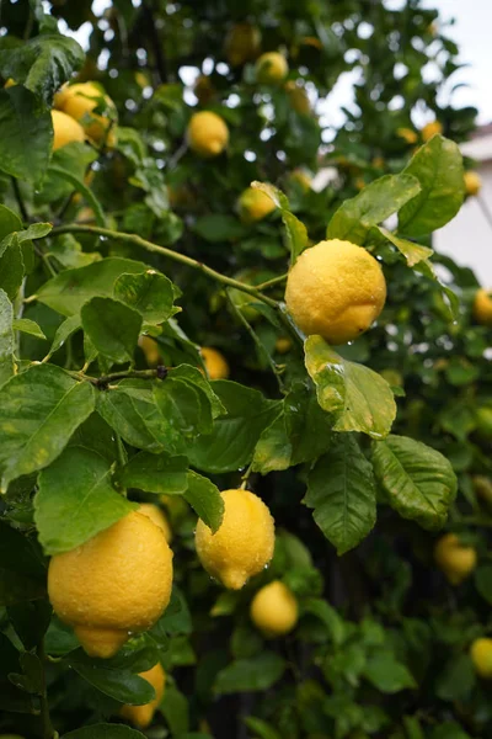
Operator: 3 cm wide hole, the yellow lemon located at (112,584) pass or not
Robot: No.
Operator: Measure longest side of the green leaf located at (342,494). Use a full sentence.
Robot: The estimate for the length of the green leaf located at (342,494) is 7.8 cm.
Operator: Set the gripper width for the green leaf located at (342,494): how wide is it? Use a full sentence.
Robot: The green leaf located at (342,494) measures 4.8 cm across.
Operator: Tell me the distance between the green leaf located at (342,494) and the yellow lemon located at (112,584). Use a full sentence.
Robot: In the real scene, the green leaf located at (342,494) and the yellow lemon located at (112,584) are separated by 18.7 cm, point to point.
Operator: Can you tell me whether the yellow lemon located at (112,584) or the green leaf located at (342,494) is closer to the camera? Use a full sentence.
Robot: Checking the yellow lemon located at (112,584) against the green leaf located at (342,494), the one with less depth is the yellow lemon.
